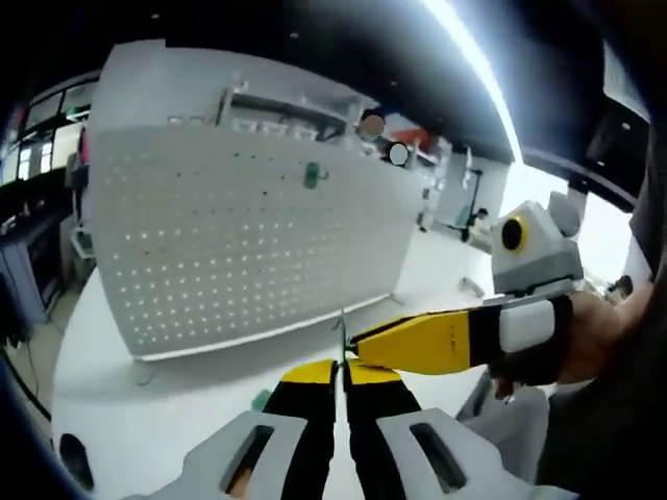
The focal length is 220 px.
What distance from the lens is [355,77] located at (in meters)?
2.46

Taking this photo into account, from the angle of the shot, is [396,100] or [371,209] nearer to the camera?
[371,209]

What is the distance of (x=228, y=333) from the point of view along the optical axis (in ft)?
1.18

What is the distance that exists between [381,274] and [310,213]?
309mm

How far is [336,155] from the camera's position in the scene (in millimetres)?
359

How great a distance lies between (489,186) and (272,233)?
538.1 cm

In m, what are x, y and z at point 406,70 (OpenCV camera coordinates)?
(0.935, -2.453, 2.069)

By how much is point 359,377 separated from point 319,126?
3.23 m

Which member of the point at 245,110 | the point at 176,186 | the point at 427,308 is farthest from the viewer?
the point at 245,110

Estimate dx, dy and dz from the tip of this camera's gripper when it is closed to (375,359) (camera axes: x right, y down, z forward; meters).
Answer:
(0.019, -0.005, -0.038)

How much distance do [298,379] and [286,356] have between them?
339 mm

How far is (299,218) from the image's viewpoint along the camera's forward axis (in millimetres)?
365

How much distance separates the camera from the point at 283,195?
33.0 cm

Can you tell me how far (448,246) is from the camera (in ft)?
4.99

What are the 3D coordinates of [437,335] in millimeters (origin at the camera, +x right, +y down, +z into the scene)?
(41, 33, 79)

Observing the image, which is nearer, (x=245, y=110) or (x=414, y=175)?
(x=414, y=175)

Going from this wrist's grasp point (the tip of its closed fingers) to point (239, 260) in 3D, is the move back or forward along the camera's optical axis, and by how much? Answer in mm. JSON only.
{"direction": "forward", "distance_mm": 200}

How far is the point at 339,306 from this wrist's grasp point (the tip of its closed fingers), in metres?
0.42

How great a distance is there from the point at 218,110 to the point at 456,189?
4.88 meters

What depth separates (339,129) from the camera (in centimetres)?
288.9

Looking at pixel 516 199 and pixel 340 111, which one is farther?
pixel 516 199

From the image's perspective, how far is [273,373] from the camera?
1.107 feet

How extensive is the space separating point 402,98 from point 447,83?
0.89 meters

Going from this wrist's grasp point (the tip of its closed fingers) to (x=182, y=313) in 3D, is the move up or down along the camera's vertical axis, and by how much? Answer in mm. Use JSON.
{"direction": "down", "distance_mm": 44}

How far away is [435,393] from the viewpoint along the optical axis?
1.093ft

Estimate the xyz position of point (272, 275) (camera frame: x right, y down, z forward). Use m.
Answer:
(-0.112, 0.036, 0.375)

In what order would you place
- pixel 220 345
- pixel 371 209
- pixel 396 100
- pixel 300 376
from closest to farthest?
pixel 300 376 < pixel 220 345 < pixel 371 209 < pixel 396 100
